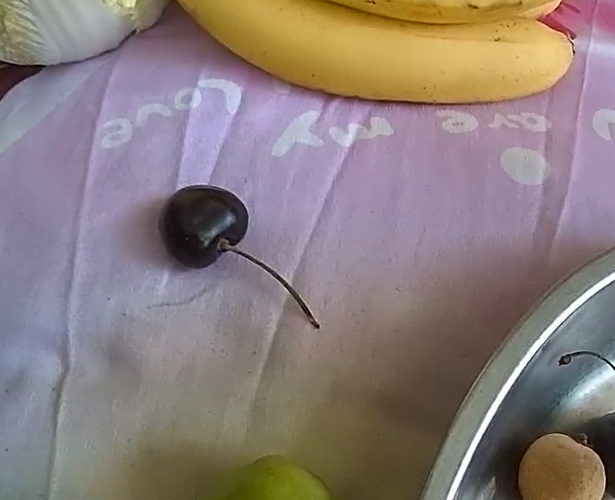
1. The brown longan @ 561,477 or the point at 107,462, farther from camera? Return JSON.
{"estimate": "point at 107,462"}
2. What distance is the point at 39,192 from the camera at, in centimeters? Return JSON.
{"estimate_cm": 18.3}
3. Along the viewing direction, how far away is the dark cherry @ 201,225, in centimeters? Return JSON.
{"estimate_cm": 15.8}
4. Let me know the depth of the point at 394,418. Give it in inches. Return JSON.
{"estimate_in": 5.7}
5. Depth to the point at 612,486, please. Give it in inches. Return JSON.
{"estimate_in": 4.8}
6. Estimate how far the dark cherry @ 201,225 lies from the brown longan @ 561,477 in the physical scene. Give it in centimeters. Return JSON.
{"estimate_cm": 12.5}
